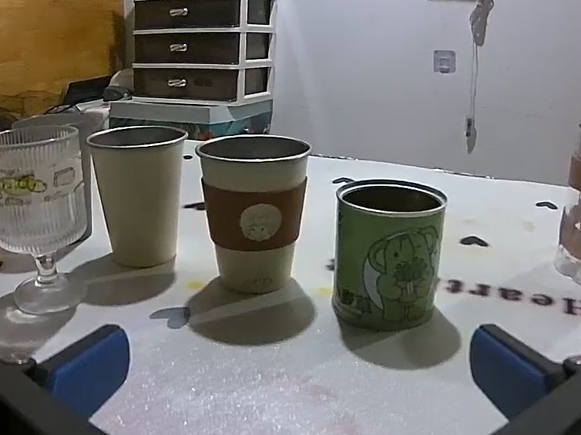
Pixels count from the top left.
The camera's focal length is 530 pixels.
If the green tin located at (x=389, y=256) were slid sideways to the nearer side edge of the photo, which edge would it reach, right or left? Answer in JSON.
=> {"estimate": "right"}
Would the green tin located at (x=389, y=256) be cut away before the middle if you cropped the photo bit by bit from its right side? Answer in JSON.
=> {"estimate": "yes"}
